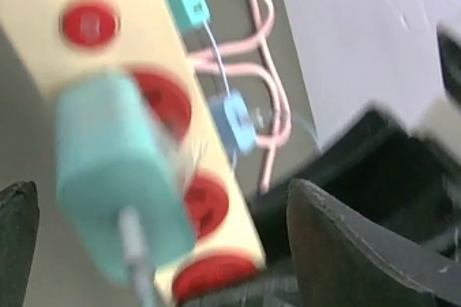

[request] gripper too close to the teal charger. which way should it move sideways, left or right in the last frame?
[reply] right
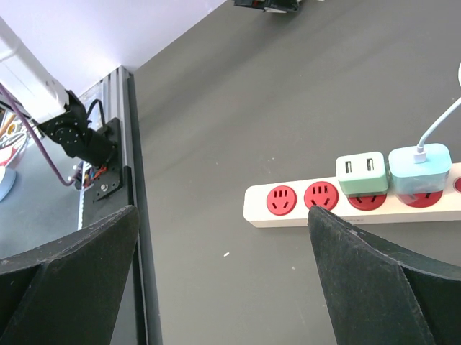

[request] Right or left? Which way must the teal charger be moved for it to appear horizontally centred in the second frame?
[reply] left
